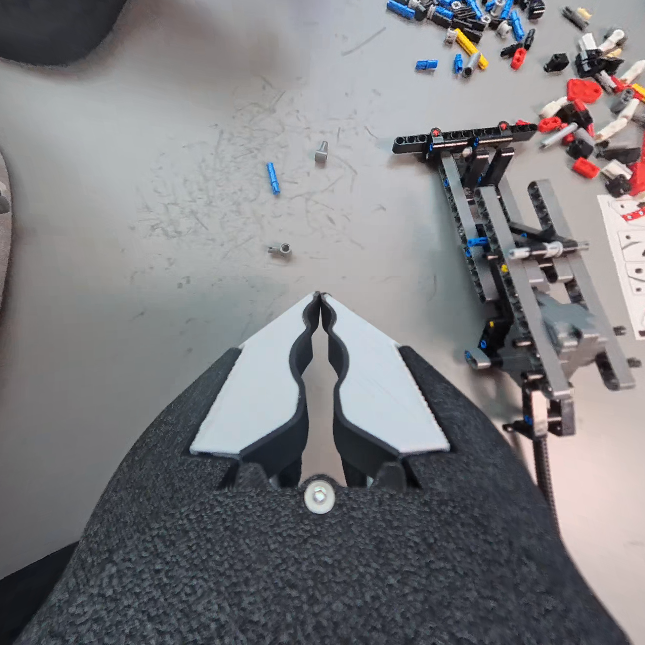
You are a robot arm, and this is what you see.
Q: Say the depth of the spot at (138,366). Report lengths in cm. Use a full sentence.
A: The spot at (138,366) lies at roughly 17.3 cm from the camera.
Q: Estimate depth: the spot at (595,98). Report lengths in cm. Use a full sentence.
A: The spot at (595,98) is at a depth of 20.7 cm.
Q: Guess how far the spot at (591,271) is from the lens. Report lengths in cm. Use a full sentence.
A: Seen from the camera, the spot at (591,271) lies at a depth of 18.8 cm.
Q: closer to camera: the spot at (617,140) or the spot at (586,529)? Use a full sentence.
A: For the spot at (617,140) versus the spot at (586,529), closer to the camera is the spot at (586,529).
Q: what is distance between the spot at (617,140) and the spot at (595,98)
Report lengths in cm. Use a full sentence.
A: The vector from the spot at (617,140) to the spot at (595,98) has a length of 3.6 cm.
Q: How much distance separates the camera from the spot at (258,161)? Report lengths in cm. Use a full sentence.
A: The spot at (258,161) is at a depth of 19.8 cm.
Q: Quick one: depth of the spot at (3,567)? Report lengths in cm. Use a full sentence.
A: Relative to the camera, the spot at (3,567) sits at a depth of 15.3 cm.
